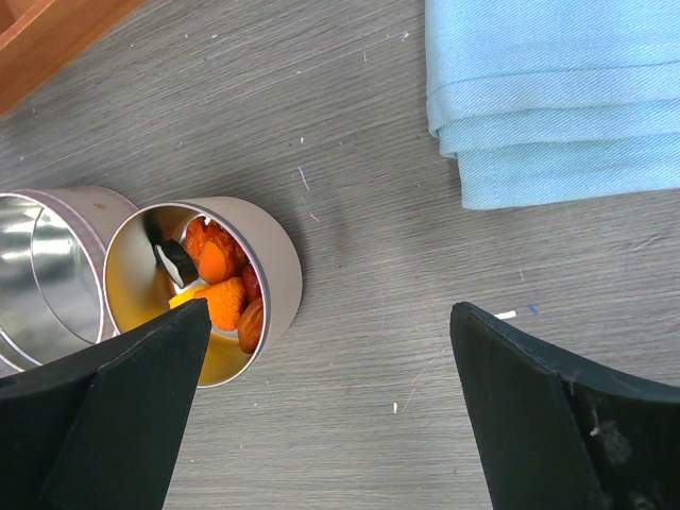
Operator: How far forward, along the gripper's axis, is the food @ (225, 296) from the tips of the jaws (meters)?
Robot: 0.070 m in the pointing direction.
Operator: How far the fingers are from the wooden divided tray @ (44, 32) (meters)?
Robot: Close to 0.283 m.
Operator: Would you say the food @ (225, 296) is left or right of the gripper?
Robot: I'm going with left.
